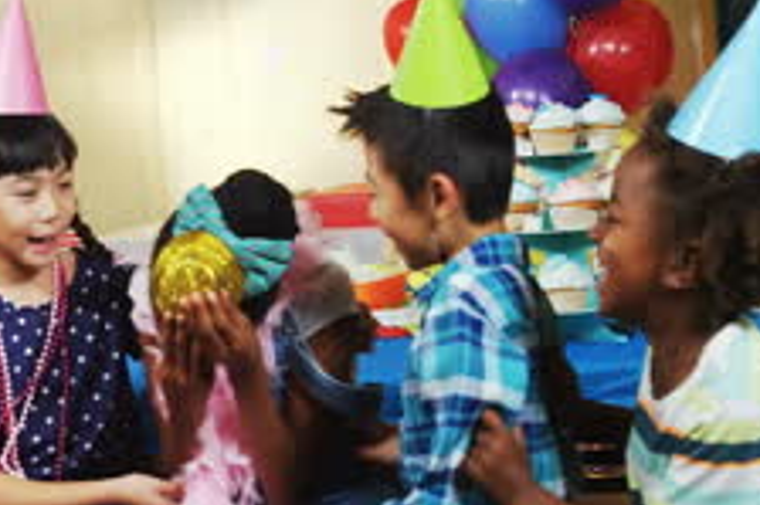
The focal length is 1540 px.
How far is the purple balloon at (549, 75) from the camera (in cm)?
356.3
